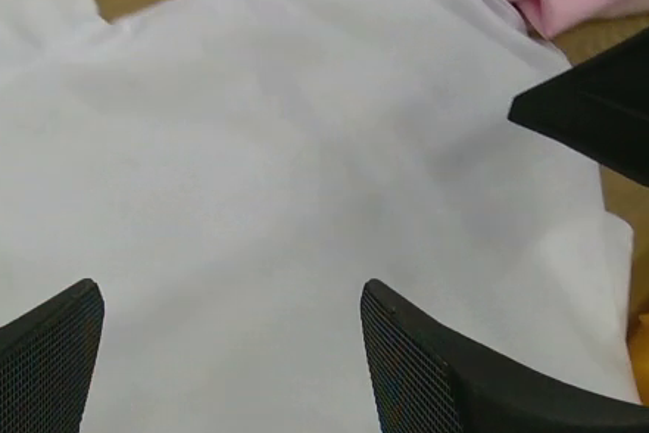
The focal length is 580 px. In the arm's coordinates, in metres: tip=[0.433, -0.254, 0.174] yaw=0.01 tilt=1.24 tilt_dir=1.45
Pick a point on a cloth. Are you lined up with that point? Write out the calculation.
Cloth: pixel (283, 136)
Going straight down, the gripper lands at: (128, 355)
Offset right in the image ≈ 0.083 m
Offset up in the image ≈ 0.132 m
Image right, in the arm's axes = (cos(yaw), sin(yaw)) = (cos(0.01), sin(0.01)) = (1.000, 0.010)
Image up, in the arm's axes = (-sin(yaw), cos(yaw)) = (-0.010, 1.000)
Move = offset right × image right + offset up × image up = 0.083 × (1.000, 0.010) + 0.132 × (-0.010, 1.000) = (0.082, 0.133) m
Goal = tip + move = (0.433, -0.254) + (0.082, 0.133) = (0.515, -0.121) m
Length of the move = √(0.082² + 0.133²) = 0.156 m
Lined up (within 0.02 m)? 0.156 ≥ 0.02, so no
